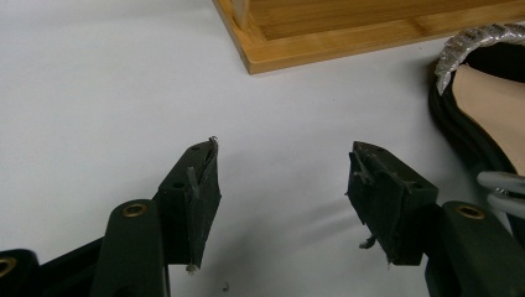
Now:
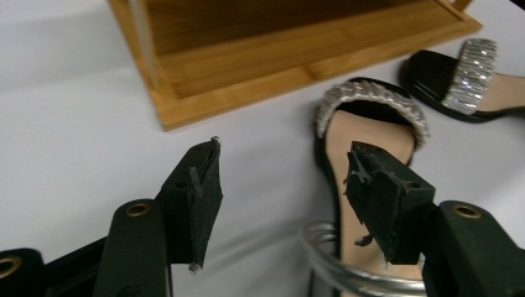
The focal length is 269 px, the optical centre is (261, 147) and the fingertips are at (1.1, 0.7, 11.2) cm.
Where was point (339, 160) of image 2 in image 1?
[481, 119]
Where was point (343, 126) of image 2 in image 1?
[474, 81]
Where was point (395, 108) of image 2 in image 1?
out of view
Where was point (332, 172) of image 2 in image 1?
[468, 132]
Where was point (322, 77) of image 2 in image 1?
[432, 32]
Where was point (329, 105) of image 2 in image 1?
[461, 50]
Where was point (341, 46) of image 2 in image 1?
[451, 4]
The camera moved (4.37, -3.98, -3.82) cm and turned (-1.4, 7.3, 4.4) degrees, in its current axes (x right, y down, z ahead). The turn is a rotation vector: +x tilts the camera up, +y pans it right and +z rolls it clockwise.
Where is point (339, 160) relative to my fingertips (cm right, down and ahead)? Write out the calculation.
In image 1: (481, 119)
Lens distortion: small
With the camera's turn undone = (481, 119) rotated by (1.4, -7.3, -4.4) degrees = (427, 101)
Disparity in x = 427 − 339 = 88 px
Pixels from centre = 427 − 261 = 166 px
Depth = (focal length × move right − pixels from centre × move ahead) / disparity = (269 × 4.37 − 166 × (-3.82)) / 88 = (1175.53 − (-634.12)) / 88 = 1809.65 / 88 = 20.6 cm
Right of the camera = (x − centre x) × depth / focal length = (339 − 261) × 20.6 / 269 = 6.0 cm
Down from the camera = (y − centre y) × depth / focal length = (160 − 147) × 20.6 / 269 = 1.0 cm
From the fingertips = (right, down, depth) − fingertips = (6.0, 1.0, 20.6) − (1.1, 0.7, 11.2) = (4.9, 0.3, 9.4) cm
Between the fingers? no
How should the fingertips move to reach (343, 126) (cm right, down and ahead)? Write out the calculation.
In image 1: (474, 81)
Lens distortion: small
With the camera's turn undone = (474, 81) rotated by (1.4, -7.3, -4.4) degrees = (419, 66)
Disparity in x = 419 − 343 = 76 px
Pixels from centre = 419 − 261 = 158 px
Depth = (focal length × move right − pixels from centre × move ahead) / disparity = (269 × 4.37 − 158 × (-3.82)) / 76 = (1175.53 − (-603.56)) / 76 = 1779.09 / 76 = 23.4 cm
Right of the camera = (x − centre x) × depth / focal length = (343 − 261) × 23.4 / 269 = 7.1 cm
Down from the camera = (y − centre y) × depth / focal length = (126 − 147) × 23.4 / 269 = -1.8 cm
From the fingertips = (right, down, depth) − fingertips = (7.1, -1.8, 23.4) − (1.1, 0.7, 11.2) = (6.0, -2.5, 12.2) cm
Between the fingers? no
